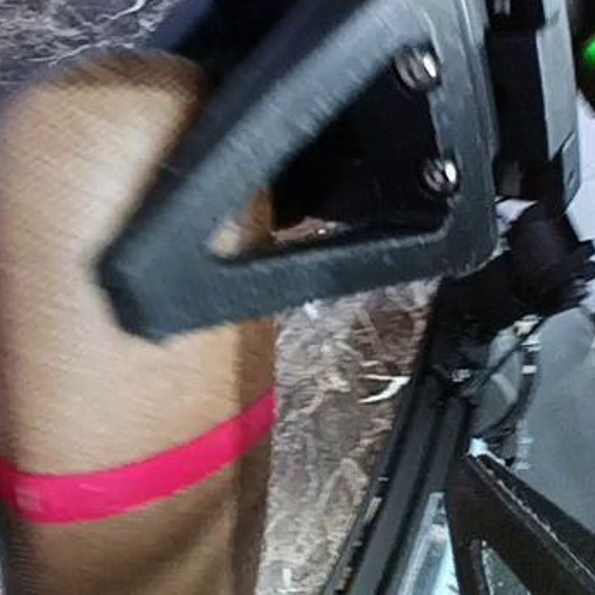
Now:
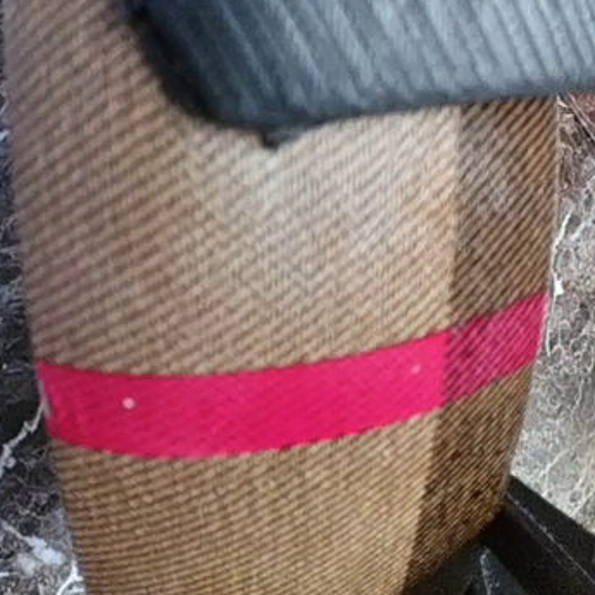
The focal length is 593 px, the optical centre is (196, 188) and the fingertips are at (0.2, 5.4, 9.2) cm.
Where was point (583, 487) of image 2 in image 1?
[305, 541]
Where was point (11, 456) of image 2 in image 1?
out of view
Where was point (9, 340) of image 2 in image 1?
out of view
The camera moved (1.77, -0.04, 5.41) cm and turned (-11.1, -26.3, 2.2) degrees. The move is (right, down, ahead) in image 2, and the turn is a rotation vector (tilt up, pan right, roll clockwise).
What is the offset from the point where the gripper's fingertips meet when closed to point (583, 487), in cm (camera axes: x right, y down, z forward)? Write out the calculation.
Match in image 1: (305, 541)
Lens distortion: too large to triangulate
Depth ≈ 22.0 cm
Right of the camera ≈ 18.9 cm
Down from the camera ≈ 14.5 cm
Offset = (right, down, depth) - fingertips = (18.9, 14.5, 22.0) - (0.2, 5.4, 9.2) = (18.7, 9.1, 12.8) cm
Between the fingers? no
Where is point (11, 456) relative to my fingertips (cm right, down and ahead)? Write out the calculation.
Match in image 1: out of view, so can't triangulate
Depth ≈ 21.1 cm
Right of the camera ≈ -7.3 cm
Down from the camera ≈ 10.6 cm
Offset = (right, down, depth) - fingertips = (-7.3, 10.6, 21.1) - (0.2, 5.4, 9.2) = (-7.5, 5.2, 11.9) cm
Between the fingers? no
